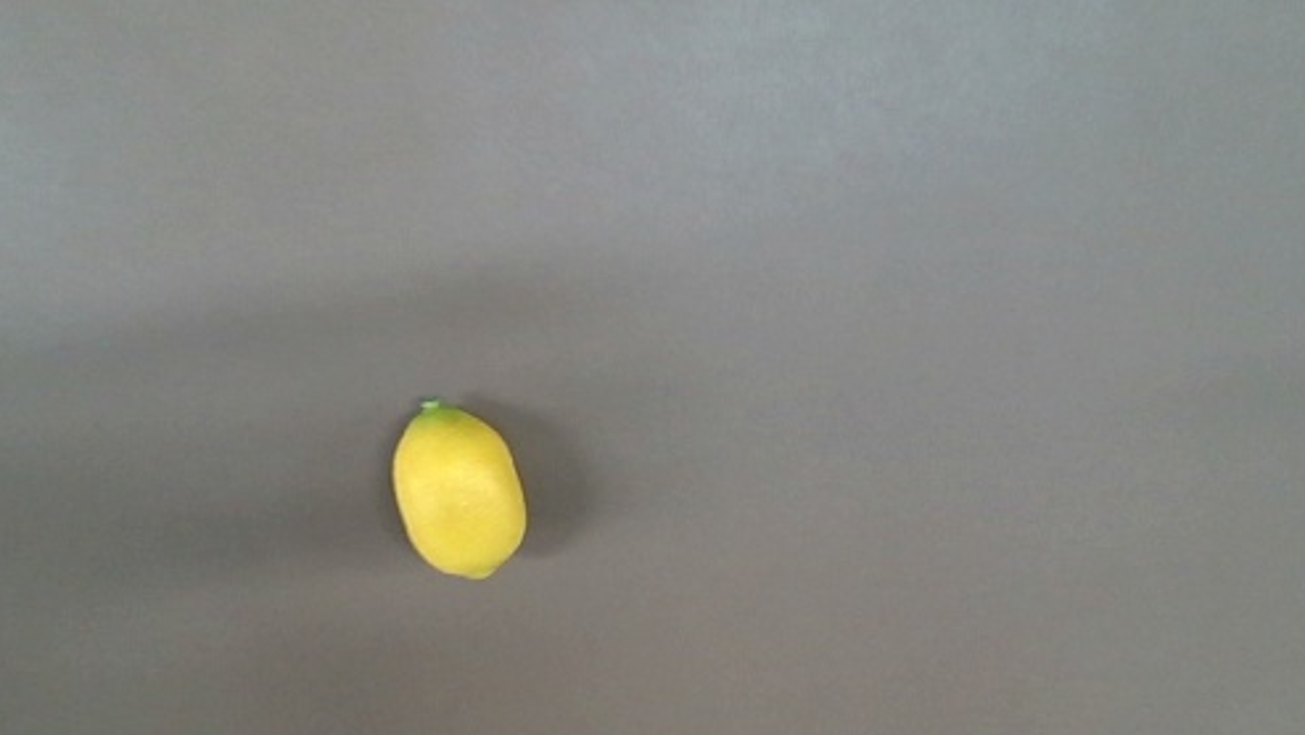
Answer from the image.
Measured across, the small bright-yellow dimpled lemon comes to 6.0 cm.
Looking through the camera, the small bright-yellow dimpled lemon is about 49.3 cm away.
